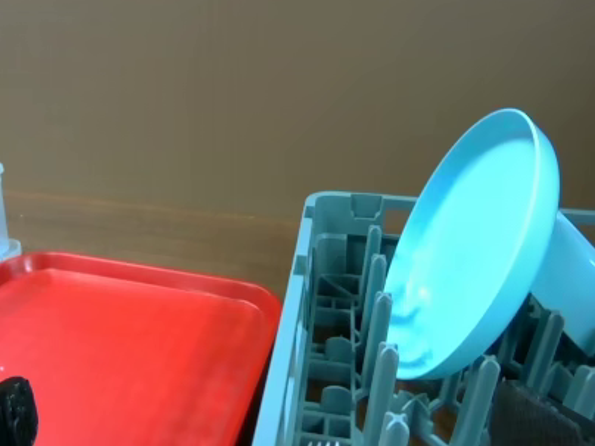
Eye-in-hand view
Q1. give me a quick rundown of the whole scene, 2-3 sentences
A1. A red tray sits on the left and a grey-blue plastic dish rack on the right, with a plain brown surface behind them. The rack holds a light blue round dish leaning on its prongs, with another light blue item behind it. Part of a clear object shows at the left edge, and dark gripper parts show in the bottom corners.

Q2. which is nearer, the point at (208,293) or the point at (398,61)
A2. The point at (208,293)

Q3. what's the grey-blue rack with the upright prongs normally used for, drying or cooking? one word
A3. Drying

Q4. From the camera's viewpoint, is the point at (529,408) closer in than the point at (361,125)? Yes or no?
A4. Yes

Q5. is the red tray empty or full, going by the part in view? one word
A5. Empty

Q6. The point located at (474,243) vs the point at (304,34), which is nearer the lens?
A6. The point located at (474,243)

Q7. Estimate the true distance between the point at (361,125) and the point located at (474,243). No need to be exact.
A7. ~0.29 meters

